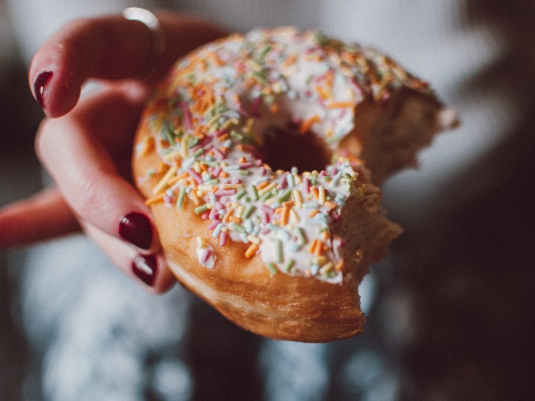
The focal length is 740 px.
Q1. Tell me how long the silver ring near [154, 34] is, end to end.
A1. About 18 mm

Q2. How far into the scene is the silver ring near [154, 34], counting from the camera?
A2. About 218 mm

